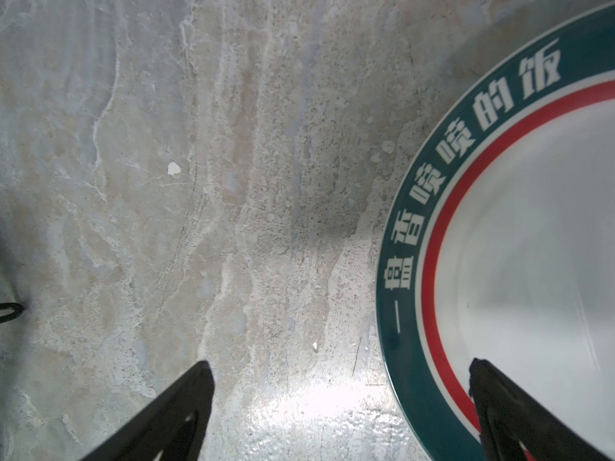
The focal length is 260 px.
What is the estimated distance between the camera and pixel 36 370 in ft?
0.715

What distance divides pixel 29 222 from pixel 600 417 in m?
0.355

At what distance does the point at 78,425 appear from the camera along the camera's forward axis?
211mm

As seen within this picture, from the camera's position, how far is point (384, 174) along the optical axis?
0.129 metres

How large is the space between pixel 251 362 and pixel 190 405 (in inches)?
2.98

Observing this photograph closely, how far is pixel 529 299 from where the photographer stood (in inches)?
4.39

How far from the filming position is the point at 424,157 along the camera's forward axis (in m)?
0.101

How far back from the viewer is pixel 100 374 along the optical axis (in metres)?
0.200

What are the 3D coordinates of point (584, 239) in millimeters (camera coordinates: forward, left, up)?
(102, -124, -4)

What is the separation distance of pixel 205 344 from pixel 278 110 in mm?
139

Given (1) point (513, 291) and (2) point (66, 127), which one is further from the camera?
(2) point (66, 127)

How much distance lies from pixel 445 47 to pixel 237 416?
22.5 cm

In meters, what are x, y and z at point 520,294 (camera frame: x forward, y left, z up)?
(0.113, -0.102, -0.028)

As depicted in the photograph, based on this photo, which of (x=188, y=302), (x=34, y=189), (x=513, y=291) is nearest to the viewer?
(x=513, y=291)

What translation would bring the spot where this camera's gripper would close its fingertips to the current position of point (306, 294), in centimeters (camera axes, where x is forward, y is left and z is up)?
(5.3, 1.1, 1.6)

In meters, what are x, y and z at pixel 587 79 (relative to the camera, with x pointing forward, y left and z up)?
(0.087, -0.107, 0.054)

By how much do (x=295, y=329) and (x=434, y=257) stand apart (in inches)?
3.39

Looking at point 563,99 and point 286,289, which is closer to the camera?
point 563,99

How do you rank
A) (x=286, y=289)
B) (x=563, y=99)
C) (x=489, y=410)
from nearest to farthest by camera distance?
(x=489, y=410) → (x=563, y=99) → (x=286, y=289)

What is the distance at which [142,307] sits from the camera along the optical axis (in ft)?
0.603

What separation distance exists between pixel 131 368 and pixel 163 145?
141 millimetres

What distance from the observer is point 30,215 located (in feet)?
0.675

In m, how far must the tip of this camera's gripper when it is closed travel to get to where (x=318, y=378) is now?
0.062

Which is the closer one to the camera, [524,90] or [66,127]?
[524,90]

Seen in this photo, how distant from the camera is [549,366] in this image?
0.365 ft

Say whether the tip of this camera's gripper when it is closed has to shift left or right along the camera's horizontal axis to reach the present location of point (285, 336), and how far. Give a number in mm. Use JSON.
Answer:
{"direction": "left", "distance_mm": 23}

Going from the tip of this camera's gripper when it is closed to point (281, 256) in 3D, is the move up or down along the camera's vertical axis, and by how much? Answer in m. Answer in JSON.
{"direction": "up", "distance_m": 0.036}
